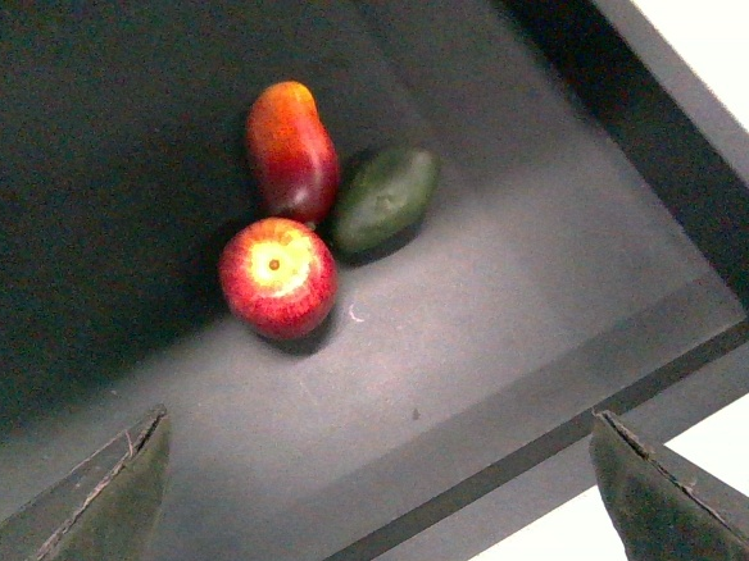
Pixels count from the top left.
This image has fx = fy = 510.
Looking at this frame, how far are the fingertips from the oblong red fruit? 28.1 centimetres
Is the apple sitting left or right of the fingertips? left
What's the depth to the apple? 30.3 centimetres
